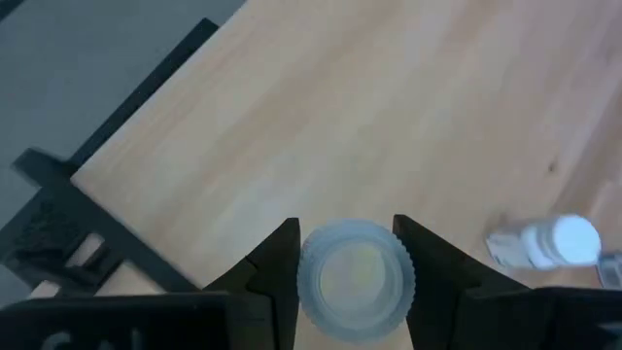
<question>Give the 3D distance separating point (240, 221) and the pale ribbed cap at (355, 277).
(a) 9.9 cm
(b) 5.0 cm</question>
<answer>a</answer>
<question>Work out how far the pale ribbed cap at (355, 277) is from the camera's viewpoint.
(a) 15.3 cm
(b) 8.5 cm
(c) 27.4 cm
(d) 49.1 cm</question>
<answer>b</answer>
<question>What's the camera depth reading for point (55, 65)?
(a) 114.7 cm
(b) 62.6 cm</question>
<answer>a</answer>
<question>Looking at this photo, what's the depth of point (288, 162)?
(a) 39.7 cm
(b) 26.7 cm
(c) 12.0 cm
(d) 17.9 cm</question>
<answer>d</answer>
